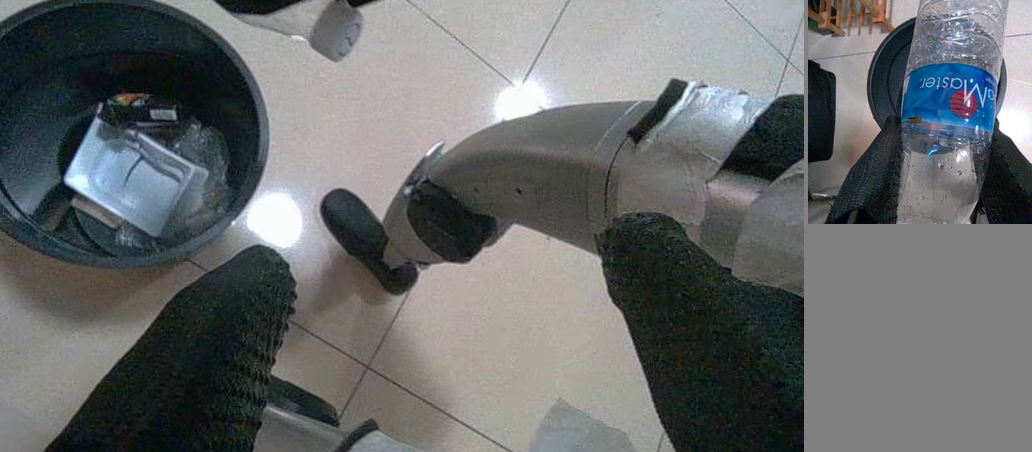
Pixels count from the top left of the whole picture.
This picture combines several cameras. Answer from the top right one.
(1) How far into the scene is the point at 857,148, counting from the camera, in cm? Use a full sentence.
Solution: The camera's distance to the point at 857,148 comes out to 63.1 cm.
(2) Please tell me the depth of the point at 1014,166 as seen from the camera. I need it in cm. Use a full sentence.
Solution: From the viewpoint of this photo, the point at 1014,166 is 6.2 cm away.
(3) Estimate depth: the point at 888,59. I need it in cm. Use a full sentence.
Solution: Seen from the camera, the point at 888,59 lies at a depth of 37.6 cm.
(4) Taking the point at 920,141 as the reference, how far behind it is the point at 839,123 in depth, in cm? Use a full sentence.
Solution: The difference in camera distance, the point at 839,123 minus the point at 920,141, is 58.8 cm.
